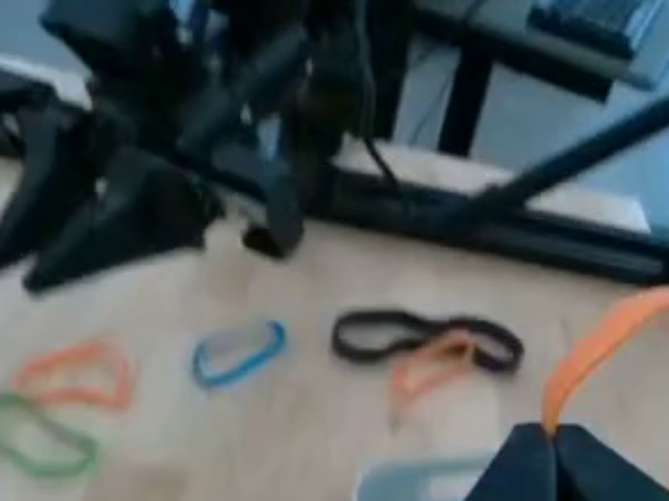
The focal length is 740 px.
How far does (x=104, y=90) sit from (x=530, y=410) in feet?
1.078

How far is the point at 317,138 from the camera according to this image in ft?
2.102

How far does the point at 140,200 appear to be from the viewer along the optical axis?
14.14 inches

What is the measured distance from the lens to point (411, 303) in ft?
1.913

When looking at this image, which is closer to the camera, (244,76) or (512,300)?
(244,76)

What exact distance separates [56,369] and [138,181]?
181mm

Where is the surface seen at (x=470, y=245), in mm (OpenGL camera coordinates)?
(123, 4, -660)

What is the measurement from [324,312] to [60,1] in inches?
11.04

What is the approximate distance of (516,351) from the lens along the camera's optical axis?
54.3 centimetres

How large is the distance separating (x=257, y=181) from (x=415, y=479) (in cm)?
15.9

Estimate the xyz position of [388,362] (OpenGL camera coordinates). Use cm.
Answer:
(3.9, -8.0, -52.4)

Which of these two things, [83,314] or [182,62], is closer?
[182,62]

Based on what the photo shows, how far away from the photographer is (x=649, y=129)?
23.17 inches

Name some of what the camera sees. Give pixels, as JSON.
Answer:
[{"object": "thin orange rubber band", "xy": [654, 358]}]

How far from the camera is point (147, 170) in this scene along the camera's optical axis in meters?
0.354

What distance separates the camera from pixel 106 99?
15.12 inches

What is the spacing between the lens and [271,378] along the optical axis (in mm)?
497

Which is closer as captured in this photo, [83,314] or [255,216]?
[255,216]
